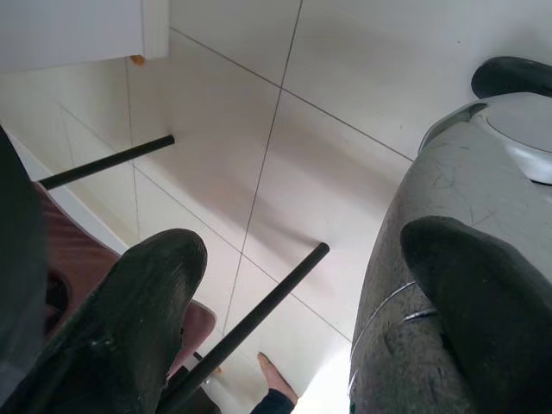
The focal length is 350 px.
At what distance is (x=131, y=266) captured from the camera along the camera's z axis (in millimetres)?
72

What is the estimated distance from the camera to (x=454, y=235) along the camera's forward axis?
0.273 feet

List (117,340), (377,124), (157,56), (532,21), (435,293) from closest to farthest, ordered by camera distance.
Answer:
(117,340) < (435,293) < (532,21) < (377,124) < (157,56)

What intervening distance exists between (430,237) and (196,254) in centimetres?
6.1

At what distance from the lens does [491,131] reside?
8.62 inches

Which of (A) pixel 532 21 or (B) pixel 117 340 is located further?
(A) pixel 532 21

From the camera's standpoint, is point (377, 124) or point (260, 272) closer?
point (377, 124)

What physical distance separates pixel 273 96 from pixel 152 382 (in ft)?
2.38

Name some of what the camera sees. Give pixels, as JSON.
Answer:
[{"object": "tiled floor", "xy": [260, 130]}]

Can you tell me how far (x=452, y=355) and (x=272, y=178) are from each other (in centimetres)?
78.0

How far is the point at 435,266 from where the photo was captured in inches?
3.39

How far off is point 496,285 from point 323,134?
66.5 cm

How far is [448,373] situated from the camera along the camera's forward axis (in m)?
0.08

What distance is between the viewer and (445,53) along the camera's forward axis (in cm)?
53.0

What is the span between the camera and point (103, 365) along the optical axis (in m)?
0.06

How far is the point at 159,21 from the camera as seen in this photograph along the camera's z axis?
84.1 centimetres

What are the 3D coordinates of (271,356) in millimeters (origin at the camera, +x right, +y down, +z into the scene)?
(-16, 520, 1165)

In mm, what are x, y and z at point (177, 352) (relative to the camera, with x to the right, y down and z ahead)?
(-22, 34, 79)
